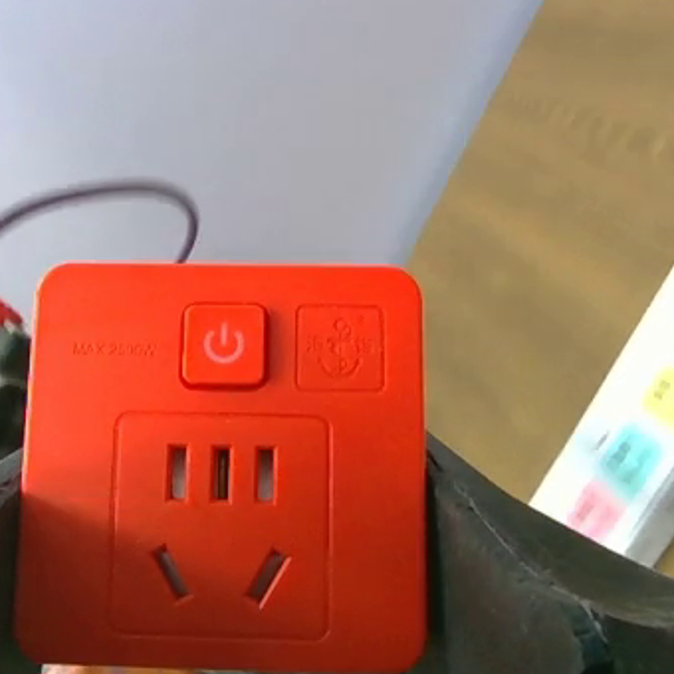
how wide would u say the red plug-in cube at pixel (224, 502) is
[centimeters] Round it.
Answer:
6
